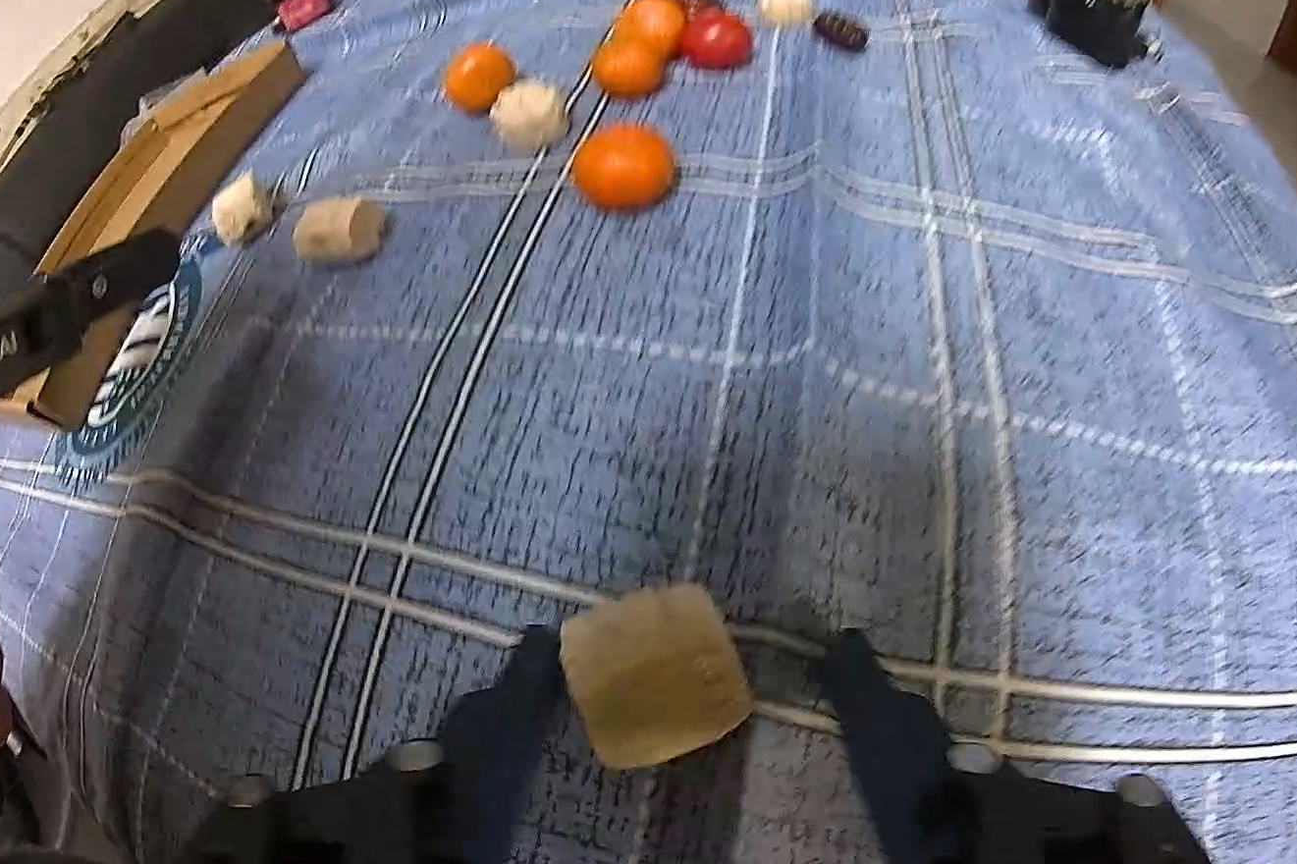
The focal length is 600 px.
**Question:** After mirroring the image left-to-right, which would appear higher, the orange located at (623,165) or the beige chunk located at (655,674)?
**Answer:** The orange

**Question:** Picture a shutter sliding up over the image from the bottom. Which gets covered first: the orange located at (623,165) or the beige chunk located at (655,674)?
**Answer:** The beige chunk

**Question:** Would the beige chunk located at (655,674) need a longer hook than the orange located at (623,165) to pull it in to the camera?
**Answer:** No

